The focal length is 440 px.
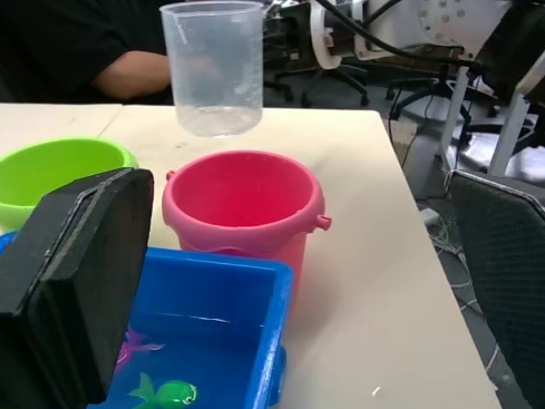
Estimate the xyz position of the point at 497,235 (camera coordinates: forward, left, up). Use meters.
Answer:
(0.079, -0.040, -0.006)

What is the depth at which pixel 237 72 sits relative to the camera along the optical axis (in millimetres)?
364

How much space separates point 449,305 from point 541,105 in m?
0.173

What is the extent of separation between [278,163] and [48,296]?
11.02 inches

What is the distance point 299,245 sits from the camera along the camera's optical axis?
28.7 cm

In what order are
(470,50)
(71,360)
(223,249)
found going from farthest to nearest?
(470,50) → (223,249) → (71,360)

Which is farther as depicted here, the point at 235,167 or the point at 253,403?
the point at 235,167

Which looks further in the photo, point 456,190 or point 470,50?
point 470,50

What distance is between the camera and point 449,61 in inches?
14.66

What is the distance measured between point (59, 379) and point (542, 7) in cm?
38.1

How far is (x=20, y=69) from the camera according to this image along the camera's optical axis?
32.59 inches

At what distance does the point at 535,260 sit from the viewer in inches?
2.69

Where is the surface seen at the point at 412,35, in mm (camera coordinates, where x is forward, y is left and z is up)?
(359, -114, 138)

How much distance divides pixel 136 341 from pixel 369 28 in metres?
0.300

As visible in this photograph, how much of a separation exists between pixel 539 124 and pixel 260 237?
1.719m

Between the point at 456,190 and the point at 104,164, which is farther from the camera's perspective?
the point at 104,164

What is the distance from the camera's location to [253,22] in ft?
1.140

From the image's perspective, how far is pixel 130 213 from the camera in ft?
0.266

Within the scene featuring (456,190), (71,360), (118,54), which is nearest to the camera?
(71,360)

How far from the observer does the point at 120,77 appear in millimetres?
850

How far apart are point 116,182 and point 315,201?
21.5 cm

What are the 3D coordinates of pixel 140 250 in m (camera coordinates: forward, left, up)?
(0.090, 0.027, -0.009)

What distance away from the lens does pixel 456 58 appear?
0.371m
